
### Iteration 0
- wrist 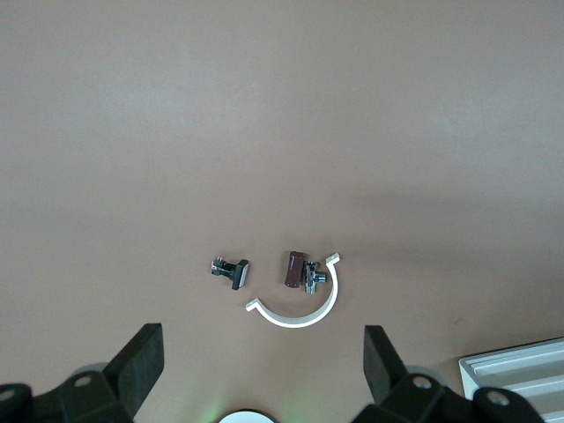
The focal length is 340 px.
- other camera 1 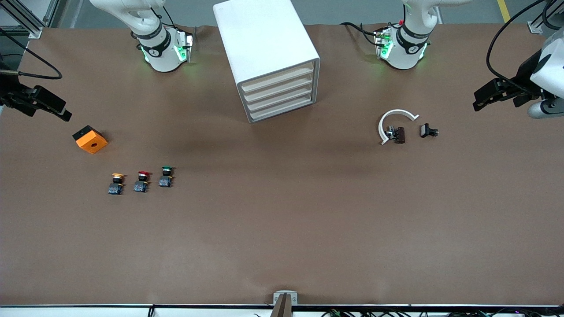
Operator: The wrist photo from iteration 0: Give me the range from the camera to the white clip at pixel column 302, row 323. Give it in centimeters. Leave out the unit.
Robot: 64.2

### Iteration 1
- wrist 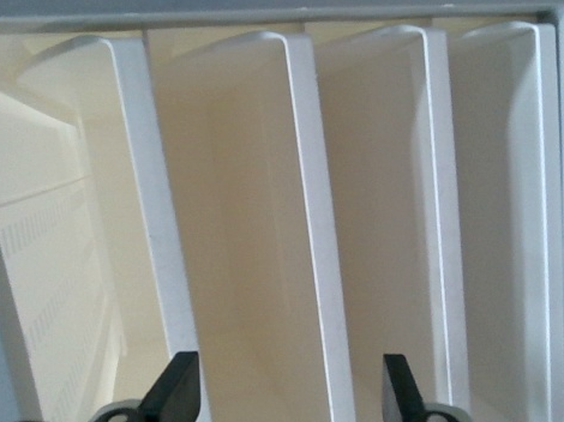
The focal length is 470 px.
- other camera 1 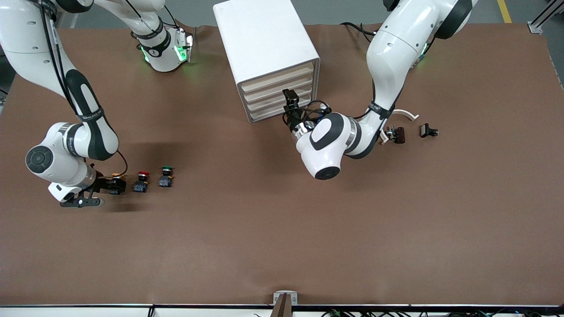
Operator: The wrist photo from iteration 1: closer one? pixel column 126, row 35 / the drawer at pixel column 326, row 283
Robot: pixel column 126, row 35

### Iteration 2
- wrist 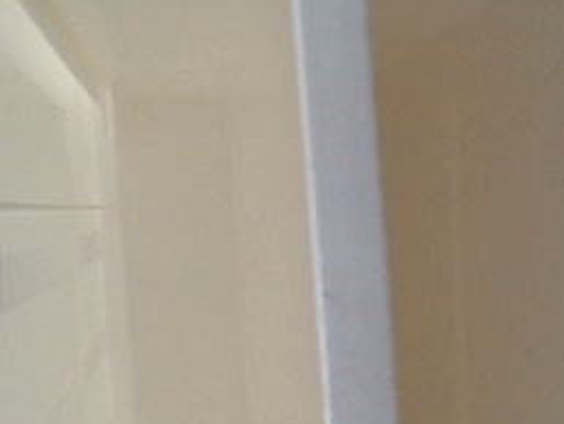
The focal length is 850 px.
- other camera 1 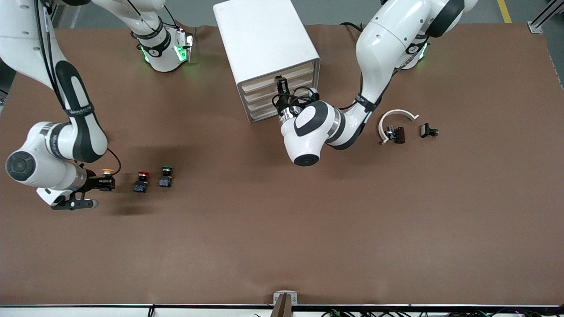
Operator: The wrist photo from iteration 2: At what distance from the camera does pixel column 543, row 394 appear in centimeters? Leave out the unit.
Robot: 21.1
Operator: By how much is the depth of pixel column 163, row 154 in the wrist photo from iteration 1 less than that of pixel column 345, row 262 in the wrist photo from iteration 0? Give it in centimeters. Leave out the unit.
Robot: 45.6
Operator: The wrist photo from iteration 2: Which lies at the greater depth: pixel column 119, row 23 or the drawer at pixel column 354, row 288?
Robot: pixel column 119, row 23
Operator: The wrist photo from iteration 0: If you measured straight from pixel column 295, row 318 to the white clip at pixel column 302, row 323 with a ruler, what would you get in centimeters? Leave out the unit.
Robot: 2.0
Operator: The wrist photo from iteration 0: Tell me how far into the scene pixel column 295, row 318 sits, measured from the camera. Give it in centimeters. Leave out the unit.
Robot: 65.6
